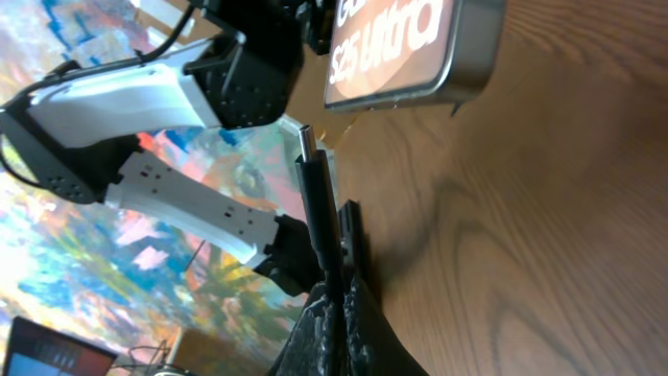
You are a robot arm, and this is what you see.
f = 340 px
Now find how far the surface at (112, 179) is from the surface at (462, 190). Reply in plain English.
Measured point to point, the surface at (462, 190) and the surface at (112, 179) are 41.8 cm apart.
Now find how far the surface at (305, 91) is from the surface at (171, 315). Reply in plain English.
Measured point to point, the surface at (171, 315) and the surface at (305, 91) are 117.5 cm apart.
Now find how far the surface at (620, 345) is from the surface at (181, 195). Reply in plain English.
Measured point to point, the surface at (181, 195) and the surface at (620, 345) are 42.0 cm apart.
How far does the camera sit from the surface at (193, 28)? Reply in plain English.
The distance from the camera to the surface at (193, 28) is 80.6 cm.
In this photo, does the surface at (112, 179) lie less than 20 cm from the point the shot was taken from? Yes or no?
No
